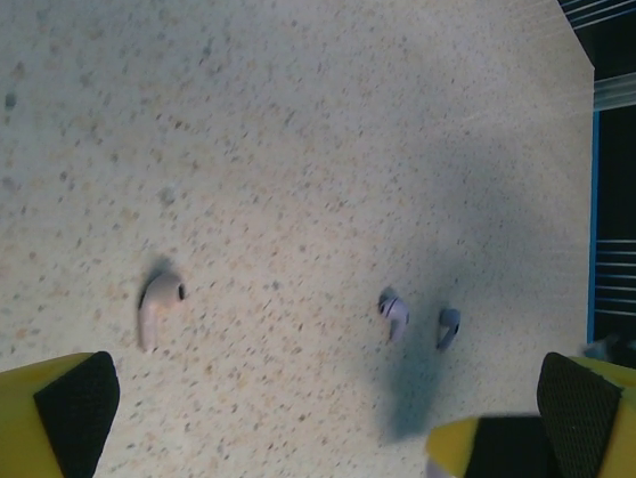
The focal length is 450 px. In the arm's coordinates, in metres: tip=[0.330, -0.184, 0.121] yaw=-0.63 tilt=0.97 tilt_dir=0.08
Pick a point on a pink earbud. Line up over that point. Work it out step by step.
Pink earbud: at (156, 306)
Where the gripper would land: (111, 321)
Offset right in the image ≈ 0.015 m
Offset up in the image ≈ 0.005 m
Image right, in the arm's axes = (cos(yaw), sin(yaw)) = (cos(-0.63), sin(-0.63)) = (0.808, -0.589)
Image up, in the arm's axes = (-sin(yaw), cos(yaw)) = (0.589, 0.808)
Move = offset right * image right + offset up * image up = 0.015 * (0.808, -0.589) + 0.005 * (0.589, 0.808) = (0.015, -0.005) m
New position = tip + move = (0.330, -0.184) + (0.015, -0.005) = (0.345, -0.189) m
Length of the move = sqrt(0.015^2 + (-0.005)^2) = 0.016 m
Already lined up (within 0.02 m)? 0.016 < 0.02, so yes
